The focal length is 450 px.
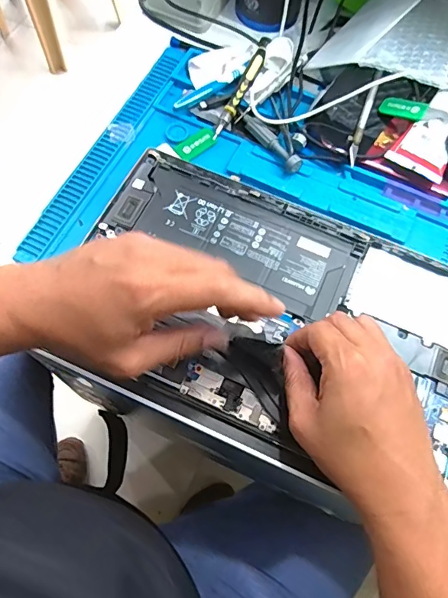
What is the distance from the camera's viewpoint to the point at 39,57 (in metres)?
1.537

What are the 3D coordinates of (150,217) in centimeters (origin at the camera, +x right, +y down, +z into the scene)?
(-7.0, -7.7, 42.6)

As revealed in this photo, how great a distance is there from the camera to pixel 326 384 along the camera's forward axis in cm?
29.6

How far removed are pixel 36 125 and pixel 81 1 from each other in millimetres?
564

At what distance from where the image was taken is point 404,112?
46.2 centimetres

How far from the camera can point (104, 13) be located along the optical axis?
6.020 ft

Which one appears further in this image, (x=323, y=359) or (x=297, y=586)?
(x=297, y=586)

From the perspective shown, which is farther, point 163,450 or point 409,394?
point 163,450

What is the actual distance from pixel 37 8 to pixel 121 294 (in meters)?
1.471

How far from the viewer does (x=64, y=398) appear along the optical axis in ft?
3.353

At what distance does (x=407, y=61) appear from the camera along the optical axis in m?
0.436

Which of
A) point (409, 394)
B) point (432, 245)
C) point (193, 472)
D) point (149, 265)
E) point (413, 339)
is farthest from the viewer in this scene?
point (193, 472)

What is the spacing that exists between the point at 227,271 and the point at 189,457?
0.840m

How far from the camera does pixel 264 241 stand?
420 millimetres

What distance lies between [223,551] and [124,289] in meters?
0.392

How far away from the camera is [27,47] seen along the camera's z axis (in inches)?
60.04

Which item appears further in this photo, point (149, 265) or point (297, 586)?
point (297, 586)

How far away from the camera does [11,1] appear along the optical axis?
1.581 m

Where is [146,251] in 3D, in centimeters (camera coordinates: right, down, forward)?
(-4.8, -2.9, 27.6)

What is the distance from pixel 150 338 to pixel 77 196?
0.218m

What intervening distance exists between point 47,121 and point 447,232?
61.83 inches

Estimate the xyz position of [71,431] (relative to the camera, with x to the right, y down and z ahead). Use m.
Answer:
(-0.347, 0.302, 1.023)

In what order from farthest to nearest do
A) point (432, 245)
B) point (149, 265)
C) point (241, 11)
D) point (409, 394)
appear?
point (241, 11)
point (432, 245)
point (409, 394)
point (149, 265)
